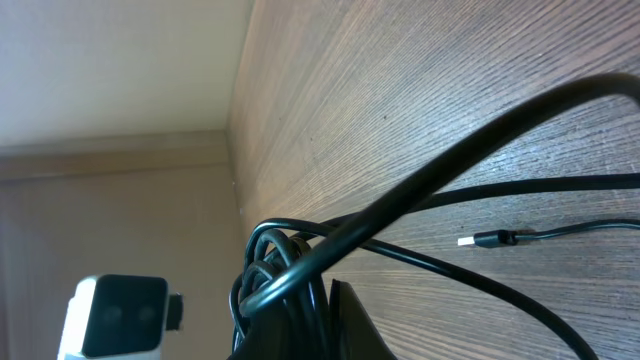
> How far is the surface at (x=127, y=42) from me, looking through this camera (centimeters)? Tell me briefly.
The surface at (x=127, y=42) appears at a camera distance of 58.9 centimeters.
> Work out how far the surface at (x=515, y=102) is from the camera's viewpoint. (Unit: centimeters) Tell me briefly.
The distance from the camera to the surface at (x=515, y=102) is 16.3 centimeters.
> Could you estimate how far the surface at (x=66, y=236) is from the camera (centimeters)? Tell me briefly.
Looking through the camera, the surface at (x=66, y=236) is about 84.1 centimeters away.
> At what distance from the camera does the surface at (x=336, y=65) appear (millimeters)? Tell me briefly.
The camera is separated from the surface at (x=336, y=65) by 325 millimeters.
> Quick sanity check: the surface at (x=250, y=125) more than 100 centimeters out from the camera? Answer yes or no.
No.
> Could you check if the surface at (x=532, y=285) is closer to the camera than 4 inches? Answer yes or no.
No.
